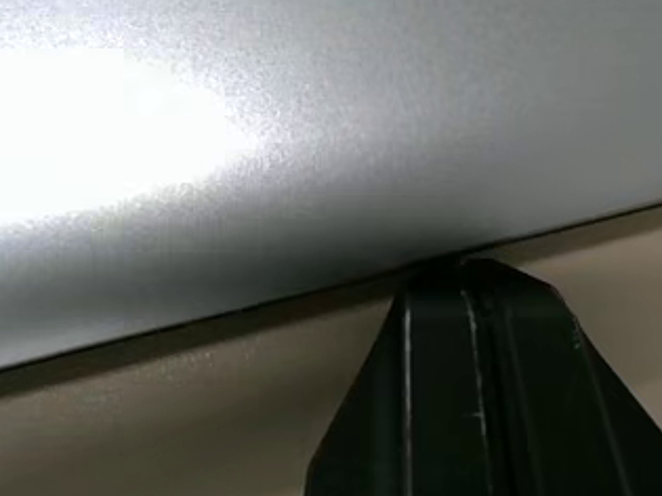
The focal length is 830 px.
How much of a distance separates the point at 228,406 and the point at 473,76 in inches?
1.78

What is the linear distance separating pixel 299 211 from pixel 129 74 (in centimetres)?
2.2

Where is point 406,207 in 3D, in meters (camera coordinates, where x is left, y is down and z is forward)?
(-0.008, -0.004, 0.089)

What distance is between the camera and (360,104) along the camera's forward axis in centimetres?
8.7

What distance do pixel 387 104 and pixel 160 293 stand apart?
1.23 inches

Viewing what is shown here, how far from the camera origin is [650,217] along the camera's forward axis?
97mm

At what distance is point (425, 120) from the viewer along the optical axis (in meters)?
0.088

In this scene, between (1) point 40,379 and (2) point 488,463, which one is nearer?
(2) point 488,463

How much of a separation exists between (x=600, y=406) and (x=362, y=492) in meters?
0.021

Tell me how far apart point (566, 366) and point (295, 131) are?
3.7cm

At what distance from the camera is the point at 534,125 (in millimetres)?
90

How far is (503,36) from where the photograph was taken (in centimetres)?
8.8

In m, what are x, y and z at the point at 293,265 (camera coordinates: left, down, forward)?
(0.004, 0.002, 0.089)

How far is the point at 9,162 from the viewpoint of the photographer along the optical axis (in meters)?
0.083

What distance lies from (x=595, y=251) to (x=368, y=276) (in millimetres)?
28

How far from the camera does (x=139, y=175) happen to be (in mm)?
85

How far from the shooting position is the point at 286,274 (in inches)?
3.50

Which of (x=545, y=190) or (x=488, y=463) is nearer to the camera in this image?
(x=488, y=463)

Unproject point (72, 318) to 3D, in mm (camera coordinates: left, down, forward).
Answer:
(27, 7, 87)

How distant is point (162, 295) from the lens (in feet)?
0.289
